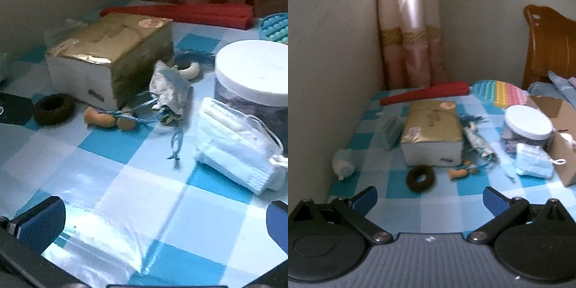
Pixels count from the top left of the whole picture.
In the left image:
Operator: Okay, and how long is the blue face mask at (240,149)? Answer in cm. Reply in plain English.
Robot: 8.2 cm or so.
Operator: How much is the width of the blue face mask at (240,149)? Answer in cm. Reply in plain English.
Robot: About 4.9 cm.
